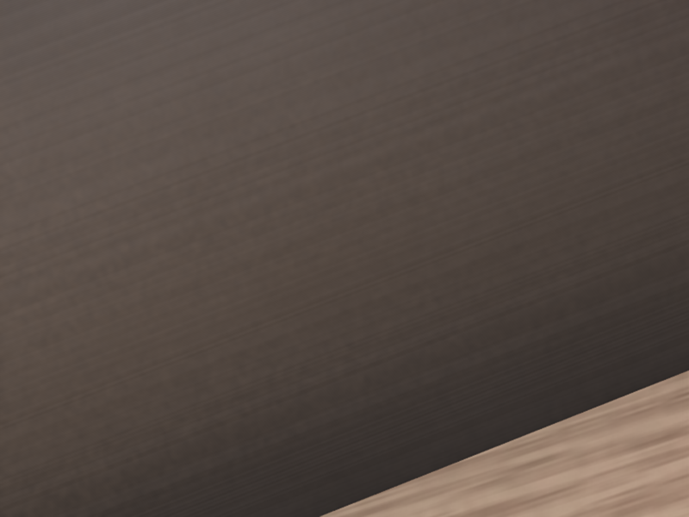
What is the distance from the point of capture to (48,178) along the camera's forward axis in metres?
0.184

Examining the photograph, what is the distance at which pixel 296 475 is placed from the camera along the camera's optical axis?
248mm

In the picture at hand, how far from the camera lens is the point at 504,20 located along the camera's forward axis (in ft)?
0.623

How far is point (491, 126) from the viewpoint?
0.666 ft

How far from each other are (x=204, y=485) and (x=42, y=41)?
0.121 meters

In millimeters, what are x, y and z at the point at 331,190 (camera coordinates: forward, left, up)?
(202, 3, 14)

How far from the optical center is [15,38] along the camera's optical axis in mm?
168

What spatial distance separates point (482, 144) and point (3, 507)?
0.141 meters

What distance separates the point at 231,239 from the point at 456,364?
0.235 feet

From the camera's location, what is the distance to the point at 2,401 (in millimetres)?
211

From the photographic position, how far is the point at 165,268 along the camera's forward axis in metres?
0.203

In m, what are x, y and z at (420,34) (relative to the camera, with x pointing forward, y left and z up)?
(0.187, -0.015, 0.044)

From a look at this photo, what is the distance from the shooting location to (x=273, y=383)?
0.749 feet

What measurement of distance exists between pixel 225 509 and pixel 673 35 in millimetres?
158

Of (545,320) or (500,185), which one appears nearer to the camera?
(500,185)

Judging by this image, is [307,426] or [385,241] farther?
[307,426]

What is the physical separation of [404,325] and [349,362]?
0.016m

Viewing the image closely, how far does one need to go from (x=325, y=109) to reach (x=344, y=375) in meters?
0.072

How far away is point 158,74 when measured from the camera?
17.8cm

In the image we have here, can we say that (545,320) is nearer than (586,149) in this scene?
No

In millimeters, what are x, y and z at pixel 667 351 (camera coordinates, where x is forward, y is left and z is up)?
(258, -87, -25)
